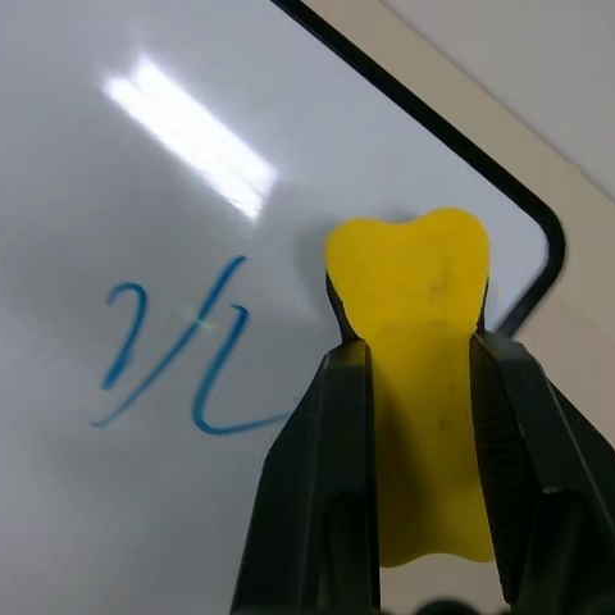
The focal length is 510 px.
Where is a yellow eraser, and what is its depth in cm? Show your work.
Pixel: (408, 281)
Edge pixels: (405, 222), (424, 554)
Span in pixels = sqrt((424 - 405)^2 + (554 - 222)^2) = 333 px
Real span: about 6.5 cm
Distance from the camera = focal length * real span / span in pixels = 510 * 6.5 / 333 = 10.0 cm
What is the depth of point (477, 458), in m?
0.094
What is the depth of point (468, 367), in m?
0.100
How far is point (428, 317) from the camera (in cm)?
10.2
